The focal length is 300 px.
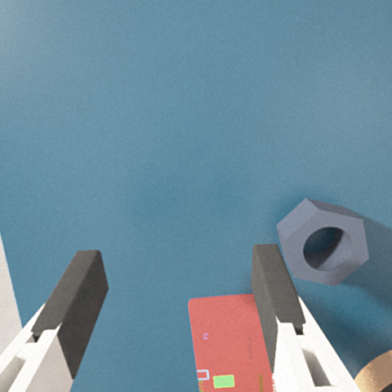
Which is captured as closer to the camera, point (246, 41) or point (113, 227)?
point (246, 41)

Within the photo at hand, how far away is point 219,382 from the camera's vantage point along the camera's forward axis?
0.168 metres

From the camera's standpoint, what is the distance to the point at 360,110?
0.419 ft

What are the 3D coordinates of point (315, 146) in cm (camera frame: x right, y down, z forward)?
(5.2, -2.2, 13.2)

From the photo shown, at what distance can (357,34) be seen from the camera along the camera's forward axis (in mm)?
120

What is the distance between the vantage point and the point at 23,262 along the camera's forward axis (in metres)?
0.151

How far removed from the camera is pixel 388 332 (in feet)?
0.519

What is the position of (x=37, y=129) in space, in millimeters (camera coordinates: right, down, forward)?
(-69, -29, 133)

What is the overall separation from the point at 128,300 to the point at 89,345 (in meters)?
0.036

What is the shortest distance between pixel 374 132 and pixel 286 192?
0.044m

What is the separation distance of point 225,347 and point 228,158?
0.101 m

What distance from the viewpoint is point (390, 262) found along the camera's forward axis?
14.7cm

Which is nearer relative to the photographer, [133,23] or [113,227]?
[133,23]

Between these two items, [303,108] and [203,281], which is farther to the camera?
[203,281]

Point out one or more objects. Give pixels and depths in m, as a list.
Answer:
- card (230, 345): 0.161 m
- nut (336, 254): 0.137 m

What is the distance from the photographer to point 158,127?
0.431 feet

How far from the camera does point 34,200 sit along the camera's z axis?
0.465 ft

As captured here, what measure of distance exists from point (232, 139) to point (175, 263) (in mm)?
66
